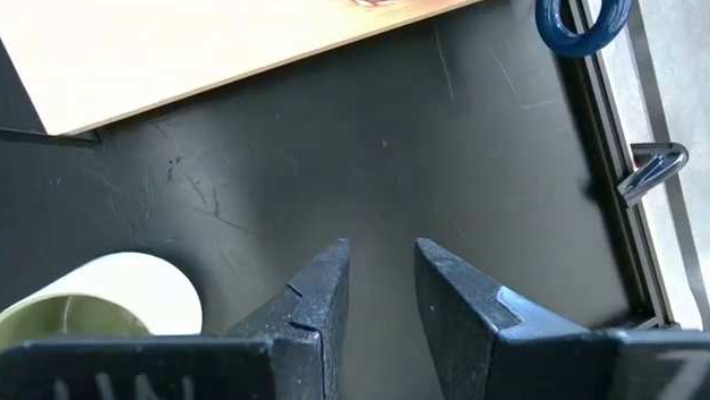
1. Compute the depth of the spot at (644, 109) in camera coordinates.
141.3 cm
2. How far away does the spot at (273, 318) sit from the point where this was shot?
6.3 cm
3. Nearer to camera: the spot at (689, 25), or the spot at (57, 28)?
the spot at (57, 28)
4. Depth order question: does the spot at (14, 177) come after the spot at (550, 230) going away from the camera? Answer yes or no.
no
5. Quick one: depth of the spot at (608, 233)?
36.3 cm
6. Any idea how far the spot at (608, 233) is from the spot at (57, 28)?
47.4 cm
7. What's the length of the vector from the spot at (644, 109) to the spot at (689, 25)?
37.2 cm
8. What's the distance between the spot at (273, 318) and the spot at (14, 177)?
30.0 cm
